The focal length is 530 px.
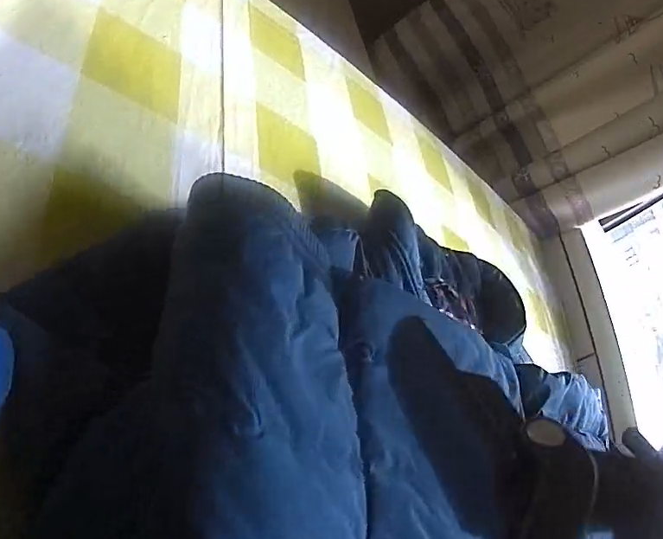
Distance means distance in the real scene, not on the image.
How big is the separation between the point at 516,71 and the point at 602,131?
11.14 inches

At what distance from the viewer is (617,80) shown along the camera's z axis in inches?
29.58

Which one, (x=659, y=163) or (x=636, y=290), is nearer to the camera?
(x=659, y=163)

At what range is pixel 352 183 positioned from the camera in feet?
1.233

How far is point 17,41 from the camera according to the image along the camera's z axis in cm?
18.3

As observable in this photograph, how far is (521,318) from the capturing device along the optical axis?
42.2cm

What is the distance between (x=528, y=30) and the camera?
91.1 centimetres

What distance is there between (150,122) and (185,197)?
1.66 inches

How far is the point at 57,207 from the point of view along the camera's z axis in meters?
0.178

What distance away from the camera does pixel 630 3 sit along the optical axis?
0.805 metres

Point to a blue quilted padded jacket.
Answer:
(244,437)

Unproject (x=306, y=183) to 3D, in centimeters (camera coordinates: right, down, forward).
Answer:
(-1.5, -5.3, 32.9)

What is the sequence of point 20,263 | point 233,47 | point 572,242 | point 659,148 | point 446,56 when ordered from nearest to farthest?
point 20,263, point 233,47, point 659,148, point 572,242, point 446,56

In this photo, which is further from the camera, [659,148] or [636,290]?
[636,290]

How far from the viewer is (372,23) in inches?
48.33

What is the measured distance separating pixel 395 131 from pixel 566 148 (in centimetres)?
39.9

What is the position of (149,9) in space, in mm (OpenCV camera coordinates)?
(-103, -152, 273)

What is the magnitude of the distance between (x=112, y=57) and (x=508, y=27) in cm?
89.4
